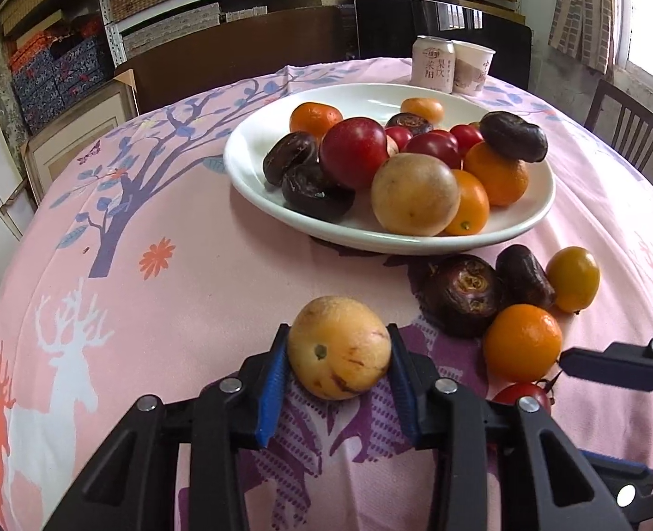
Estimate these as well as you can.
[request] how far away is pixel (482, 405) from the camera in this shot
[reply] Pixel (482, 405) sits about 2.6 in away.
[request] Of pixel (386, 59) and pixel (548, 166), which has the smaller depth?
[reply] That's pixel (548, 166).
[request] what depth is pixel (449, 398) at
[reply] Depth: 2.7 in.
[request] What's the z-distance of pixel (100, 180) from the camera?
[reply] That's 10.5 in.
[request] how far away is pixel (404, 174) from pixel (255, 346)
[reply] approx 4.0 in
